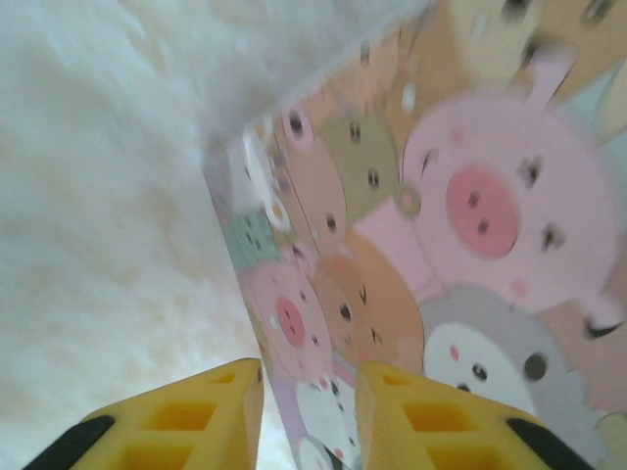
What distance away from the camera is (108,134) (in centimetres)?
19.9

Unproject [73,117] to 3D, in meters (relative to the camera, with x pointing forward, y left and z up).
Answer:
(0.191, 0.116, 0.061)

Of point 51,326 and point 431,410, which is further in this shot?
point 51,326

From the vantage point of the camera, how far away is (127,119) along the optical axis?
20.7 cm

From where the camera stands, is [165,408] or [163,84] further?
[163,84]

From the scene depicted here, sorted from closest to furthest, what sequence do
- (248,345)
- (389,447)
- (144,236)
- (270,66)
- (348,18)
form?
(389,447) < (144,236) < (248,345) < (270,66) < (348,18)

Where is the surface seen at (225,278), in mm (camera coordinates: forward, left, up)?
(229, 48, -24)

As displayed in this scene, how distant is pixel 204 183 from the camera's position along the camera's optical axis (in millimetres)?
229

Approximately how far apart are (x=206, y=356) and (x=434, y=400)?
0.168 m

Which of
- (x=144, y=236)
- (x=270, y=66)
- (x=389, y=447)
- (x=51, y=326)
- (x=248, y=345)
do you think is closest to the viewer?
(x=389, y=447)

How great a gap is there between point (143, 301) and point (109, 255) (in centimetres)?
2.9

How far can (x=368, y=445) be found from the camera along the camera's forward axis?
0.257 ft

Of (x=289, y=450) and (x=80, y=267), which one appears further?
(x=289, y=450)

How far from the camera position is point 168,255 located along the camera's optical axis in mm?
210

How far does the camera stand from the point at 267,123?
174mm

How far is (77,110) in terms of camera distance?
0.192 metres

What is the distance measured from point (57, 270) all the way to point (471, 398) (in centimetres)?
18.1

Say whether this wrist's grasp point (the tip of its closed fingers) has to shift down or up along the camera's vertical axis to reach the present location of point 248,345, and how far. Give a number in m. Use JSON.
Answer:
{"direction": "down", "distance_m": 0.030}

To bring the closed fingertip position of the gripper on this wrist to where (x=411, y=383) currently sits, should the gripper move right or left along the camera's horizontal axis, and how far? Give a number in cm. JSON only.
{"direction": "right", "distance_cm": 2.0}

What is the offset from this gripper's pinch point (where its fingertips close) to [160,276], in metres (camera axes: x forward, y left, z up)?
(0.112, 0.079, 0.014)

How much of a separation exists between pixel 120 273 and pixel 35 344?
0.046m

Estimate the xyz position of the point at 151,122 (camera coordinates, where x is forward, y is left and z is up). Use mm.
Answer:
(214, 87, 65)

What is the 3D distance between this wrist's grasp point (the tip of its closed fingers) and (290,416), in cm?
14.9

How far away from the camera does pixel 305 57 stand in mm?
296

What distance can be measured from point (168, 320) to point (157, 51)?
0.507 feet

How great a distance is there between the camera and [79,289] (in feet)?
0.595

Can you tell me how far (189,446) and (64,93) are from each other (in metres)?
0.197
